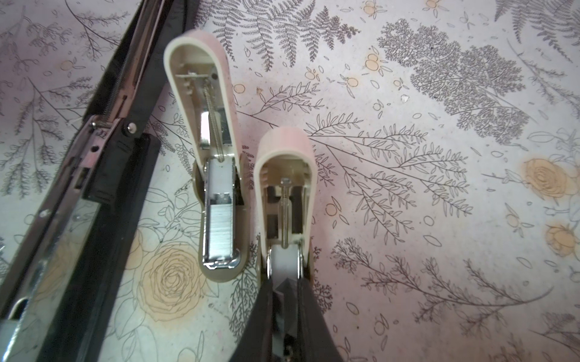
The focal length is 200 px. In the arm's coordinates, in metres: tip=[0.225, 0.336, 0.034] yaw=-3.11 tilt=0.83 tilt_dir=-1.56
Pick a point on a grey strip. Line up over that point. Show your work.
Grey strip: at (284, 260)
Spot straight below the gripper: (284, 291)
Gap right in the image: about 0.000 m
Gap up in the image: about 0.013 m
Image right, in the arm's axes = (cos(yaw), sin(yaw)) = (cos(-3.11), sin(-3.11)) = (-1.000, -0.032)
Image up, in the arm's axes = (-sin(yaw), cos(yaw)) = (0.032, -1.000)
Move = gap right * image right + gap up * image up = 0.000 * (-1.000, -0.032) + 0.013 * (0.032, -1.000) = (0.000, -0.013) m
Target = tip + move = (0.225, 0.336) + (0.000, -0.013) = (0.225, 0.323) m
Length of the move = sqrt(0.000^2 + (-0.013)^2) = 0.013 m
Already lined up (within 0.02 m)? 0.013 < 0.02, so yes
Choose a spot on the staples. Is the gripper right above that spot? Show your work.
Staples: at (218, 225)
Spot straight below the gripper: (284, 291)
Gap right in the image: about -0.034 m
Gap up in the image: about 0.029 m
Image right, in the arm's axes = (cos(yaw), sin(yaw)) = (cos(-3.11), sin(-3.11)) = (-1.000, -0.032)
Image up, in the arm's axes = (-sin(yaw), cos(yaw)) = (0.032, -1.000)
Move = gap right * image right + gap up * image up = -0.034 * (-1.000, -0.032) + 0.029 * (0.032, -1.000) = (0.035, -0.028) m
Target = tip + move = (0.225, 0.336) + (0.035, -0.028) = (0.260, 0.308) m
Length of the move = sqrt(0.035^2 + (-0.028)^2) = 0.045 m
Lined up (within 0.02 m)? 0.045 >= 0.02, so no
